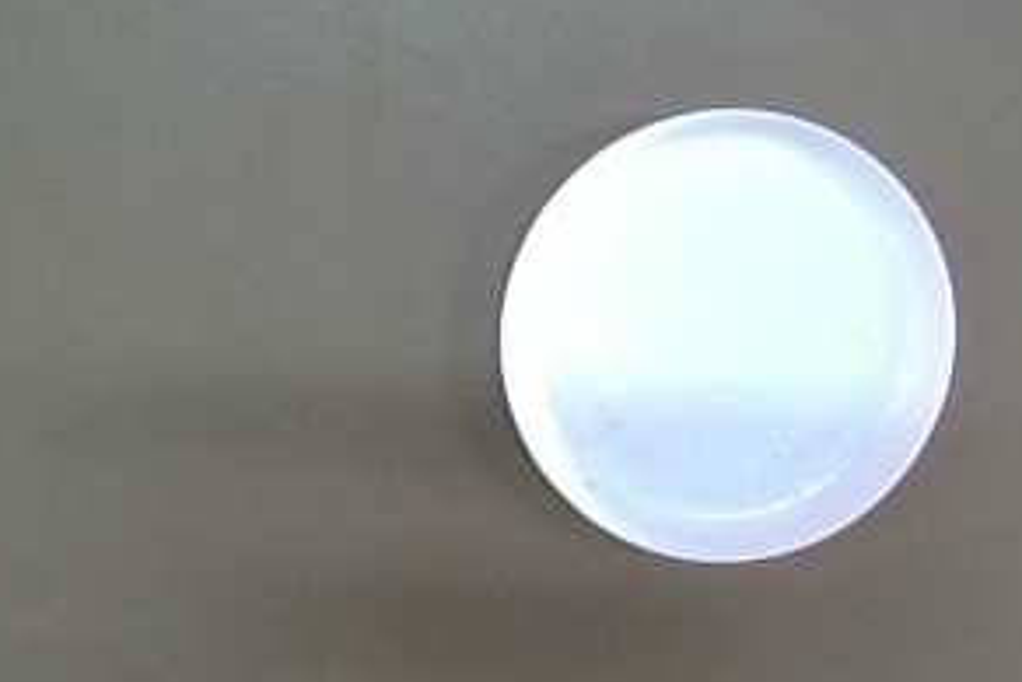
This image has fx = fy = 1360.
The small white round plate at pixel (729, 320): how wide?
I'd say 185 mm.
